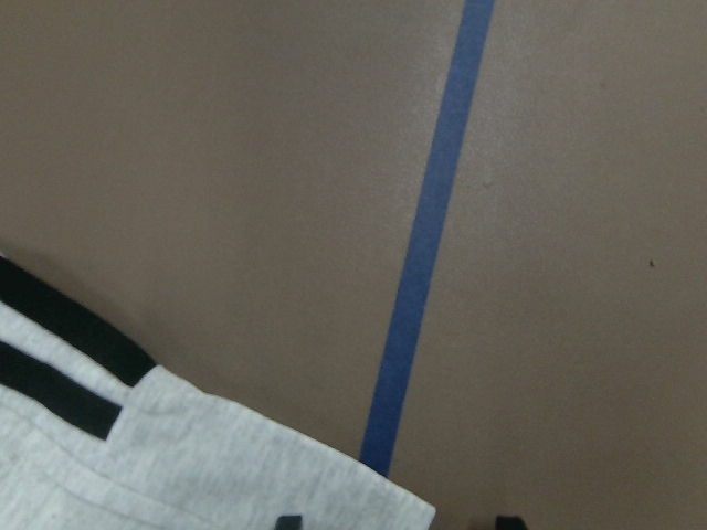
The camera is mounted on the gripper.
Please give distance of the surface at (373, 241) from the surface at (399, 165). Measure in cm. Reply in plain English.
From the surface at (373, 241) to the surface at (399, 165) it is 2.8 cm.
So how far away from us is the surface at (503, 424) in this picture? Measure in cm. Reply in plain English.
The surface at (503, 424) is at a depth of 16.1 cm.
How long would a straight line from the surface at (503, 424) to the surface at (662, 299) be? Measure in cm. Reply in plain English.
The 3D distance between the surface at (503, 424) and the surface at (662, 299) comes to 6.7 cm.
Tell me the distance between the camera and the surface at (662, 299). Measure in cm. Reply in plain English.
Measured from the camera, the surface at (662, 299) is 16.8 cm away.
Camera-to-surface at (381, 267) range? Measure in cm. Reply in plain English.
The depth of the surface at (381, 267) is 16.8 cm.
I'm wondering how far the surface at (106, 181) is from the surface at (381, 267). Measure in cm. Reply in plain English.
Taking depth into account, the surface at (381, 267) and the surface at (106, 181) are 9.7 cm apart.
